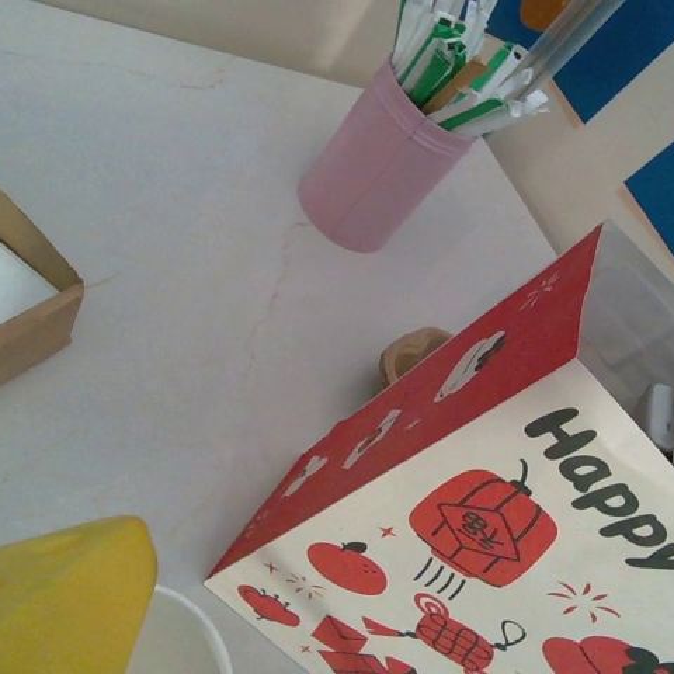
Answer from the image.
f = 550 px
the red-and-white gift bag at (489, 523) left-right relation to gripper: Right.
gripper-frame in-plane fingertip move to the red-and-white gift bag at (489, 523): Right 2.4 cm; down 7.3 cm.
